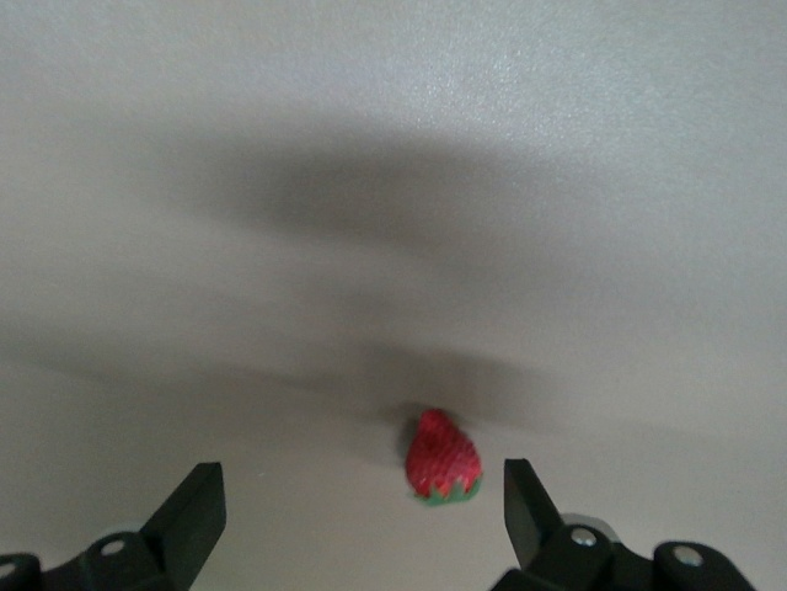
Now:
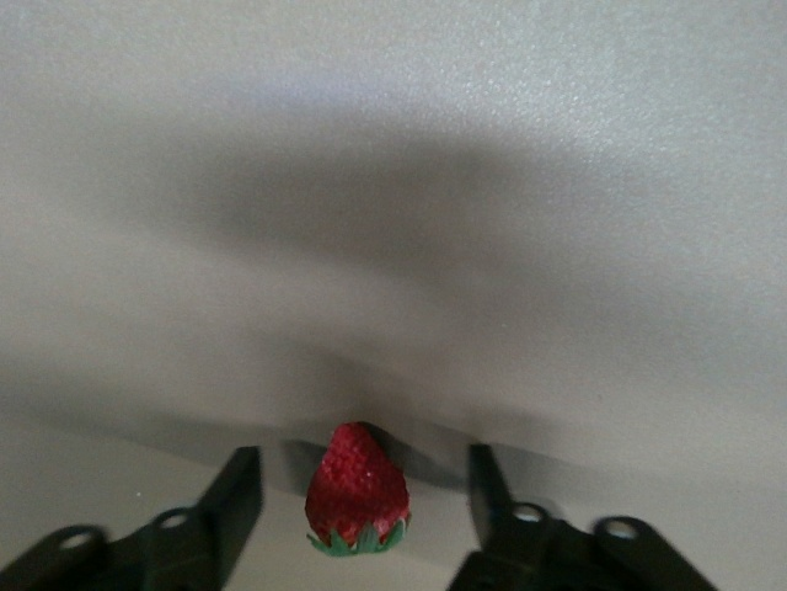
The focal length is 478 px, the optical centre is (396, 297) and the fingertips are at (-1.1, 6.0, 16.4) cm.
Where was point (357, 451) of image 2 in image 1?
[442, 430]
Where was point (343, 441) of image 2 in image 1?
[430, 422]
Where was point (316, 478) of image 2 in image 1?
[413, 452]
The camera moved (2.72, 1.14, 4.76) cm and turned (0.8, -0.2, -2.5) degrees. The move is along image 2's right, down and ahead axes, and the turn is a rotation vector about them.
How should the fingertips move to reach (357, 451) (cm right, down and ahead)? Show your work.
In image 1: (442, 430)
Lens distortion: small
Without the rotation = (442, 430) rotated by (-0.8, 0.2, 2.5) degrees = (438, 439)
Shift in x = 438 − 357 = 81 px
Pixels from centre = 438 − 396 = 42 px
Depth = (focal length × move right − pixels from centre × move ahead) / shift = (478 × 2.72 − 42 × 4.76) / 81 = (1300.16 − 199.92) / 81 = 1100.24 / 81 = 13.6 cm
Right of the camera = (x − centre x) × depth / focal length = (357 − 396) × 13.6 / 478 = -1.1 cm
Down from the camera = (y − centre y) × depth / focal length = (451 − 297) × 13.6 / 478 = 4.4 cm
Offset = (right, down, depth) − fingertips = (-1.1, 4.4, 13.6) − (-1.1, 6.0, 16.4) = (0.0, -1.6, -2.8) cm
Between the fingers? no
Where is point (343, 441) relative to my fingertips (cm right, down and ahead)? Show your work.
In image 1: (430, 422)
Lens distortion: small
Without the rotation = (430, 422) rotated by (-0.8, 0.2, 2.5) degrees = (426, 431)
Shift in x = 426 − 343 = 83 px
Pixels from centre = 426 − 396 = 30 px
Depth = (focal length × move right − pixels from centre × move ahead) / shift = (478 × 2.72 − 30 × 4.76) / 83 = (1300.16 − 142.8) / 83 = 1157.36 / 83 = 13.9 cm
Right of the camera = (x − centre x) × depth / focal length = (343 − 396) × 13.9 / 478 = -1.5 cm
Down from the camera = (y − centre y) × depth / focal length = (441 − 297) × 13.9 / 478 = 4.2 cm
Offset = (right, down, depth) − fingertips = (-1.5, 4.2, 13.9) − (-1.1, 6.0, 16.4) = (-0.4, -1.8, -2.5) cm
Between the fingers? no
